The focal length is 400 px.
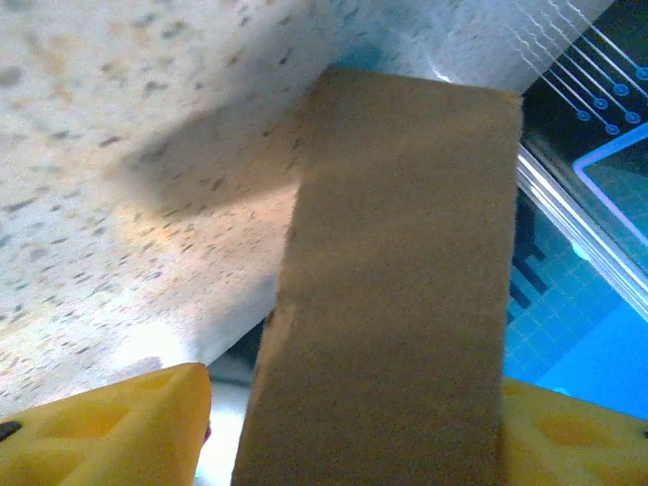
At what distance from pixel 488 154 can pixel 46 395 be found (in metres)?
0.15

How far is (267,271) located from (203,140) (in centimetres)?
19.5

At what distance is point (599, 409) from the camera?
0.07 meters

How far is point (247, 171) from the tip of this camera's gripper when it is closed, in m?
0.06

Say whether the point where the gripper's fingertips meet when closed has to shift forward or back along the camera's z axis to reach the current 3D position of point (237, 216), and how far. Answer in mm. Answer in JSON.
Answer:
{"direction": "forward", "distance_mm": 27}

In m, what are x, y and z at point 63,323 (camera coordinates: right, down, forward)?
(-0.062, 0.019, 0.093)

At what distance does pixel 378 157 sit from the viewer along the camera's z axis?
81mm

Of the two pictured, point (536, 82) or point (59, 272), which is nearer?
point (59, 272)

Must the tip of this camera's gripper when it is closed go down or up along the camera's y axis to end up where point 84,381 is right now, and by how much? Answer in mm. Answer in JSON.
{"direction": "down", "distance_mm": 19}

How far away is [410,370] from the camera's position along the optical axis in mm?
70

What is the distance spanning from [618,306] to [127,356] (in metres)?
0.83

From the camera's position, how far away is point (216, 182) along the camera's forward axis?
8.9 centimetres

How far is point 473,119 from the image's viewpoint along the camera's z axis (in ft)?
0.27

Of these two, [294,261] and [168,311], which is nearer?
[294,261]

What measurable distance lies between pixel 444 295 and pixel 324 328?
0.91 inches

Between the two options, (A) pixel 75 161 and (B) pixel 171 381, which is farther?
(B) pixel 171 381

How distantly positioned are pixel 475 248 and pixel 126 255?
7.4 cm

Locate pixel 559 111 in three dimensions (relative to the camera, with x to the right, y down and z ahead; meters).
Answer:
(0.361, -0.200, 0.599)

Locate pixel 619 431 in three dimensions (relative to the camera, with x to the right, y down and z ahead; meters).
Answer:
(0.047, 0.030, 0.062)

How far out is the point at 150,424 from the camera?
65mm

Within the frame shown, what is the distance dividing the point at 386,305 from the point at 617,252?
807mm

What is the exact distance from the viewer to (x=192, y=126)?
6.5 centimetres

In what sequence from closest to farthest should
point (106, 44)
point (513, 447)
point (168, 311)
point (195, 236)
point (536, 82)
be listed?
point (106, 44) < point (513, 447) < point (195, 236) < point (168, 311) < point (536, 82)

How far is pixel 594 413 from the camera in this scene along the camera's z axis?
6.8 cm

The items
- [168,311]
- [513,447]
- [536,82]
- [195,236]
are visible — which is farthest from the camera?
[536,82]

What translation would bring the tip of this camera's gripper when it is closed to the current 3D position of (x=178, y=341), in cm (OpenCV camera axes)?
(-8.8, 2.5, 14.2)

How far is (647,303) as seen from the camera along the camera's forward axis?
0.69m
